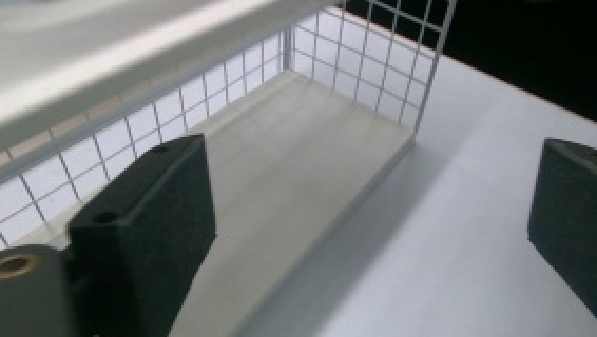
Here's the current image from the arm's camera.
Depth to point 254,281, please. Answer in centimetres. Answer: 29.8
Of the two, point 384,272 and point 363,72, which one is farther back? Answer: point 363,72
Length of the straight line joining point 167,264 and point 403,83 (centimetres)? Answer: 44.1
Camera-to-point 403,83 range (centimetres)? Answer: 49.2
What is the distance between the camera and point 522,102 (centimetres)? Answer: 49.5
How far does the camera sit from point 226,127 (centimetres)? Answer: 40.7
